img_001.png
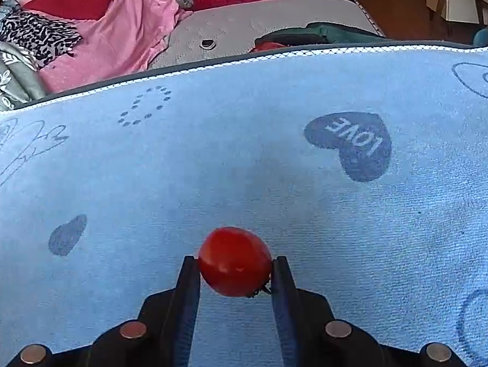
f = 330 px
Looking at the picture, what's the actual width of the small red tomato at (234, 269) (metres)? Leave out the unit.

0.027

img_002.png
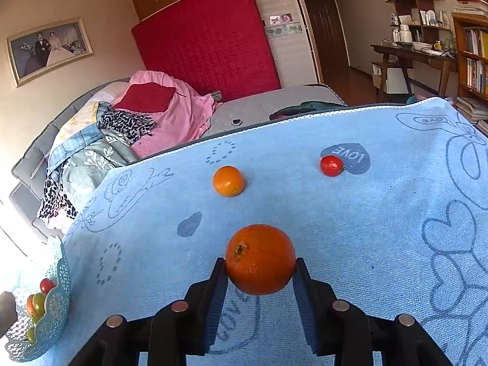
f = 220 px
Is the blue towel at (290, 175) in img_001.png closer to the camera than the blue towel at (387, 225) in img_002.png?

No

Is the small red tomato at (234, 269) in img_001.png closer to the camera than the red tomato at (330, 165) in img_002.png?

Yes

